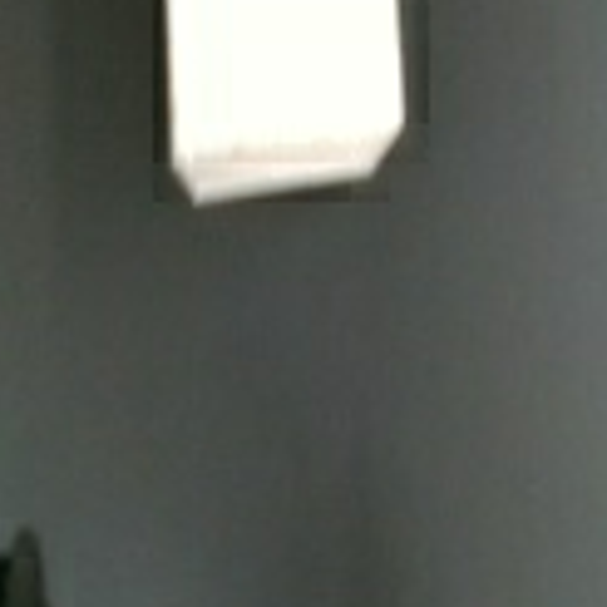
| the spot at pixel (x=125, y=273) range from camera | 13.0 cm |
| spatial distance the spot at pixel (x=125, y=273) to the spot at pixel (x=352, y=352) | 3.8 cm |
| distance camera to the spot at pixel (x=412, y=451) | 13.1 cm |
